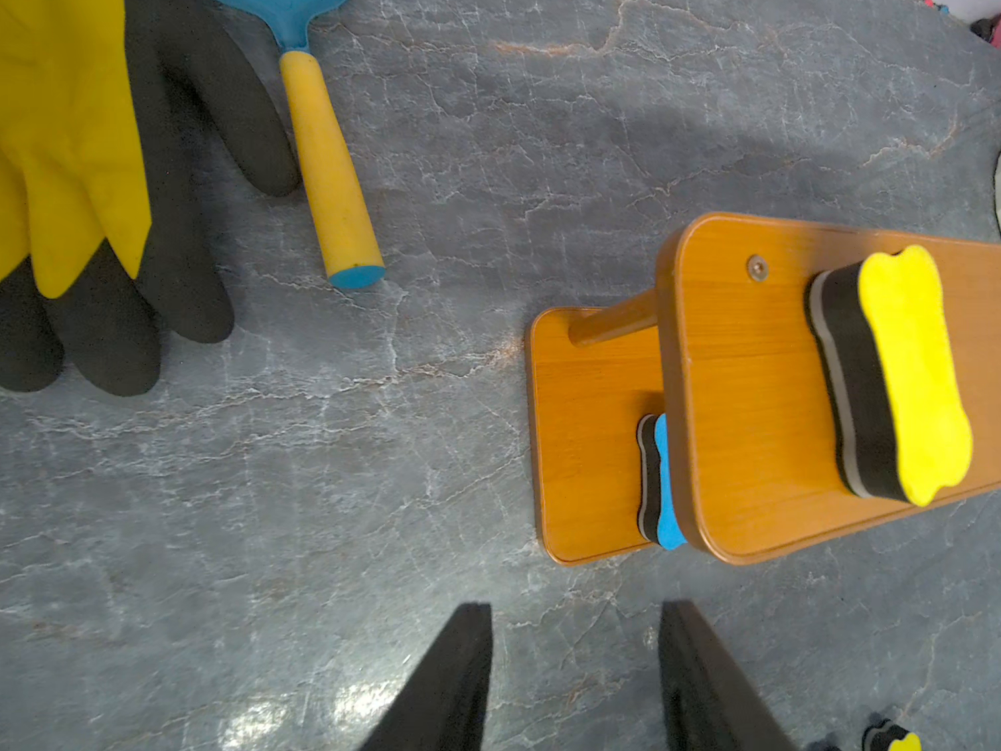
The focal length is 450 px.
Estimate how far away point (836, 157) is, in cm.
37.5
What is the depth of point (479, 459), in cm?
24.2
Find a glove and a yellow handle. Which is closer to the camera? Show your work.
Glove: at (65, 240), depth ≈ 16.5 cm
Yellow handle: at (344, 226), depth ≈ 20.2 cm
Comparison: 16.5 < 20.2
Answer: glove
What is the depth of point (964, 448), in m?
0.14
